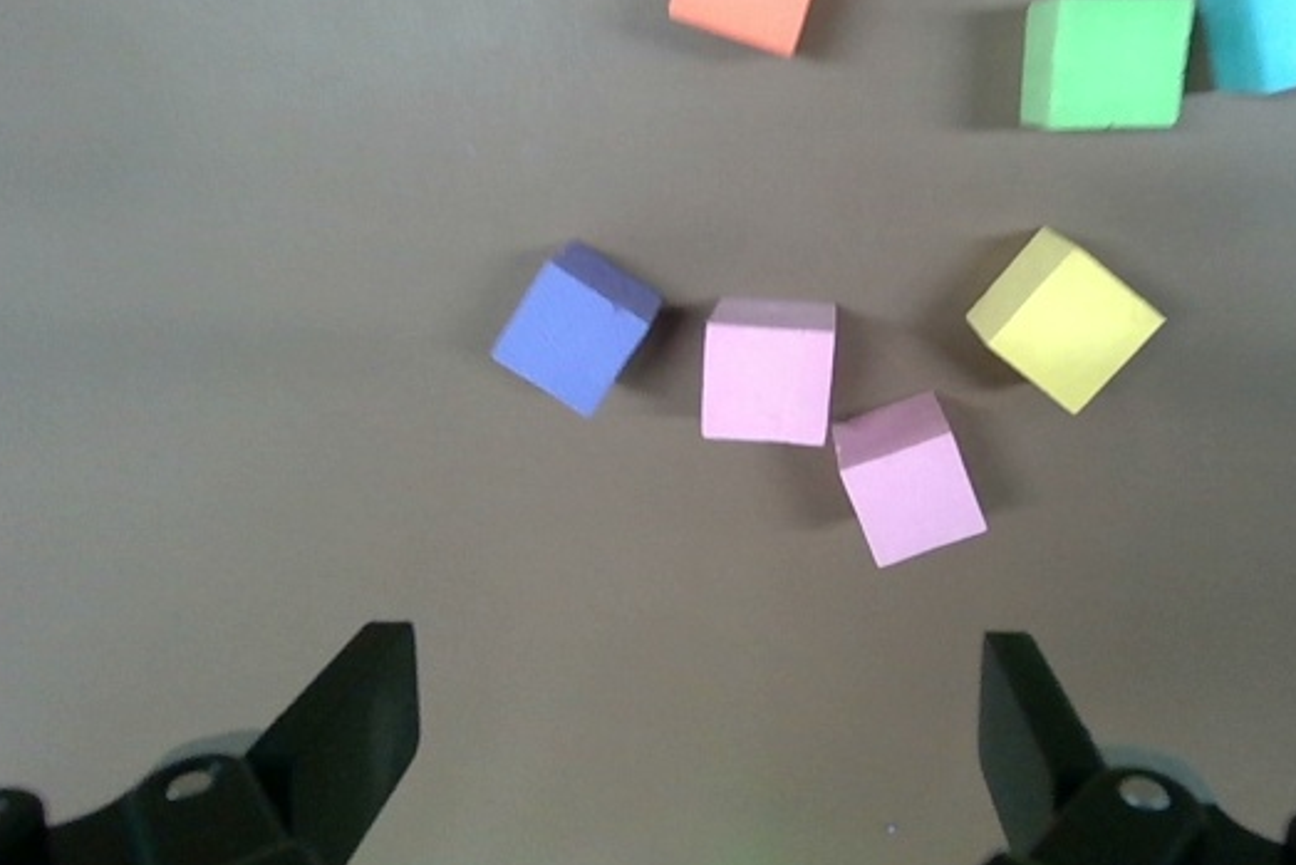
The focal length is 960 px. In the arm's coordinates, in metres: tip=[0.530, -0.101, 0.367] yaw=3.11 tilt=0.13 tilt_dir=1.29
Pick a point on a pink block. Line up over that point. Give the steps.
Pink block: at (766, 345)
Going straight down, the gripper lands at: (764, 284)
Gap right in the picture: about 0.003 m
Gap up in the picture: about -0.020 m
Picture right, in the arm's axes = (cos(yaw), sin(yaw)) = (cos(3.11), sin(3.11)) = (-1.000, 0.032)
Picture up, in the arm's axes = (-sin(yaw), cos(yaw)) = (-0.032, -1.000)
Move = gap right * picture right + gap up * picture up = 0.003 * (-1.000, 0.032) + (-0.020) * (-0.032, -1.000) = (-0.002, 0.020) m
Target = tip + move = (0.530, -0.101) + (-0.002, 0.020) = (0.528, -0.081) m
Distance to move = sqrt((-0.002)^2 + 0.020^2) = 0.02010 m
Lined up to begin with (within 0.02 m)? 0.02010 >= 0.02, so no
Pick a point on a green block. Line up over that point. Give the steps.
Green block: at (1103, 53)
Going straight down, the gripper lands at: (764, 284)
Gap right in the picture: about 0.159 m
Gap up in the picture: about 0.117 m
Picture right, in the arm's axes = (cos(yaw), sin(yaw)) = (cos(3.11), sin(3.11)) = (-1.000, 0.032)
Picture up, in the arm's axes = (-sin(yaw), cos(yaw)) = (-0.032, -1.000)
Move = gap right * picture right + gap up * picture up = 0.159 * (-1.000, 0.032) + 0.117 * (-0.032, -1.000) = (-0.163, -0.112) m
Target = tip + move = (0.530, -0.101) + (-0.163, -0.112) = (0.367, -0.213) m
Distance to move = sqrt((-0.163)^2 + (-0.112)^2) = 0.198 m
Lined up to begin with (within 0.02 m)? 0.198 >= 0.02, so no
